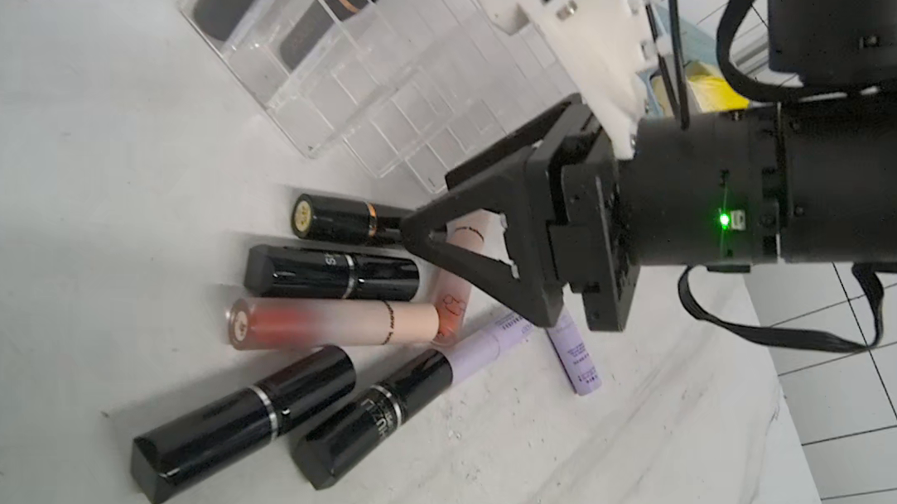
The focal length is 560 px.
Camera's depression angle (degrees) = 39
